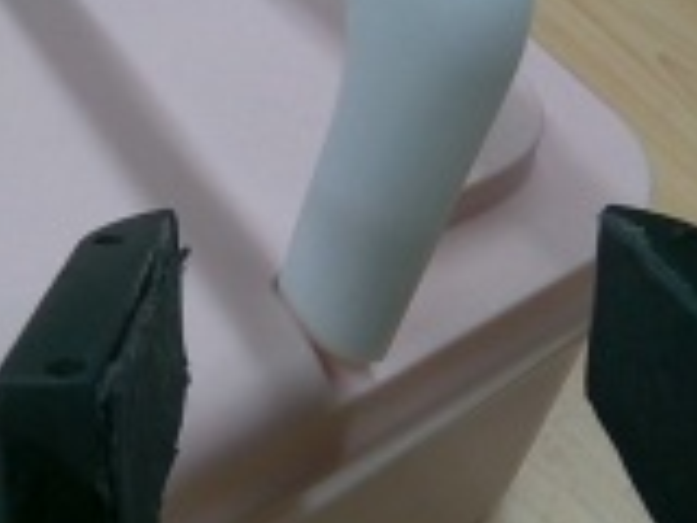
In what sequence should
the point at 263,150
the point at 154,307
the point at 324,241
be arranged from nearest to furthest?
the point at 154,307 → the point at 324,241 → the point at 263,150

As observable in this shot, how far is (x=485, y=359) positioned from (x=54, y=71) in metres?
0.093

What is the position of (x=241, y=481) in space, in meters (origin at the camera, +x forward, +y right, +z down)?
(0.145, -0.016, 0.033)

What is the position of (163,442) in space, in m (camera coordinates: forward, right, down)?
(0.087, -0.017, 0.016)

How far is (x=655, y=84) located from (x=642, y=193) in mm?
227

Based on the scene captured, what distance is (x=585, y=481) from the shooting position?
29.5 centimetres

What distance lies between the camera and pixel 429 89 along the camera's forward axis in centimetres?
10.3

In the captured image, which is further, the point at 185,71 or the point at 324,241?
the point at 185,71

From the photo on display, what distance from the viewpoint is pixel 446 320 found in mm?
158

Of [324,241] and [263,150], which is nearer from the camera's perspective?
[324,241]

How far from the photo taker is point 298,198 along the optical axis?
0.158 metres

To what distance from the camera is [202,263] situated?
0.149m

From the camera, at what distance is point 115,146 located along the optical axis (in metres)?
0.162

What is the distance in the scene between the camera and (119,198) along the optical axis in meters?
0.156

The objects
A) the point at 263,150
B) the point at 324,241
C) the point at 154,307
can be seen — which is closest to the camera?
the point at 154,307

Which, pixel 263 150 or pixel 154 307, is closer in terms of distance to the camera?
pixel 154 307

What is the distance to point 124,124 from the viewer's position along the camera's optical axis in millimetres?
164

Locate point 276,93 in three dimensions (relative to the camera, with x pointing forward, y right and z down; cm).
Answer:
(17.0, -1.3, -3.0)

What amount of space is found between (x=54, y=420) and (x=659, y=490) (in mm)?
55

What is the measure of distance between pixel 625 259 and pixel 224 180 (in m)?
0.082

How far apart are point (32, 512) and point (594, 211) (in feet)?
0.409

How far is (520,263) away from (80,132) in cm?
8.0

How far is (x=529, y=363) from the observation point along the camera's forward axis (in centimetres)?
17.8
